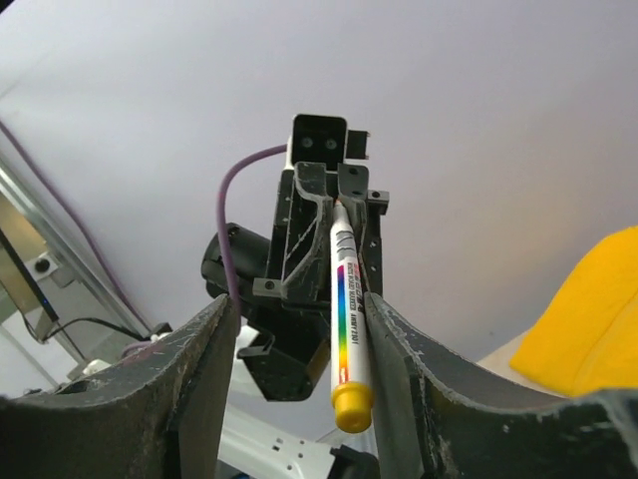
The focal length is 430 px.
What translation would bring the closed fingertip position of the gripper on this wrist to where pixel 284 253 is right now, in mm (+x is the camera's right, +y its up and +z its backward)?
(-16, 12, -137)

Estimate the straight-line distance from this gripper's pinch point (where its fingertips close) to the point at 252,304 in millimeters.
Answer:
231

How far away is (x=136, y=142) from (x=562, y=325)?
726mm

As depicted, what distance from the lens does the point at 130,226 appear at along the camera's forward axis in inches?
29.88

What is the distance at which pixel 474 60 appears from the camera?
680mm

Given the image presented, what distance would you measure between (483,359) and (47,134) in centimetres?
83.9

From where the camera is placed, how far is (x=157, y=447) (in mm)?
67

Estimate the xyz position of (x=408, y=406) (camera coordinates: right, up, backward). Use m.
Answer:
(0.017, -0.031, -0.081)

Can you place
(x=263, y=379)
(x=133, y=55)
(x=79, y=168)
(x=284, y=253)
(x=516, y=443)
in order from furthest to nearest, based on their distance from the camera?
1. (x=79, y=168)
2. (x=133, y=55)
3. (x=263, y=379)
4. (x=284, y=253)
5. (x=516, y=443)

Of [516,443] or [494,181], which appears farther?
[494,181]

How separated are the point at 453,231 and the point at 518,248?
119 millimetres

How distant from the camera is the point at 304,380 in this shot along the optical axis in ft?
1.230

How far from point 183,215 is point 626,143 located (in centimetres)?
74.5

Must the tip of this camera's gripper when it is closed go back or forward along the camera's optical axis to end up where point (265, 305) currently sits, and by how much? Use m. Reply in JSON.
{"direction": "forward", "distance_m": 0.222}

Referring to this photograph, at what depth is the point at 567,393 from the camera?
0.544 meters

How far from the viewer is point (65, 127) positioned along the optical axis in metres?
0.723

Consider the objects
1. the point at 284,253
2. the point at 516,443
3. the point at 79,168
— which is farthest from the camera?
the point at 79,168

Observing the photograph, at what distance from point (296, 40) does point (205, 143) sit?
0.221 metres

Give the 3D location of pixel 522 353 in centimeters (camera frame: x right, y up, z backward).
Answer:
(30.1, -16.9, -63.8)

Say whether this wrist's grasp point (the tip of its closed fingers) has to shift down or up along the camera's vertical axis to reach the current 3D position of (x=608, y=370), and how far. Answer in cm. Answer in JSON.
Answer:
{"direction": "down", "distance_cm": 13.1}

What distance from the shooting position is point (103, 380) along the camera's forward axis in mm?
73

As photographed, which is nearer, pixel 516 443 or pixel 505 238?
pixel 516 443

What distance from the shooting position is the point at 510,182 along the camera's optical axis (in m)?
0.721

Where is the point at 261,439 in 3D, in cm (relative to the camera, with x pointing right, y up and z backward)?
(-6.6, -22.8, -48.8)

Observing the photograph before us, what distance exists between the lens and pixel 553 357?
584 mm

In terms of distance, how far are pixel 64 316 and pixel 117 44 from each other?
1.554 ft

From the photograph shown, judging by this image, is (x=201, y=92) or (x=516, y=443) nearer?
(x=516, y=443)
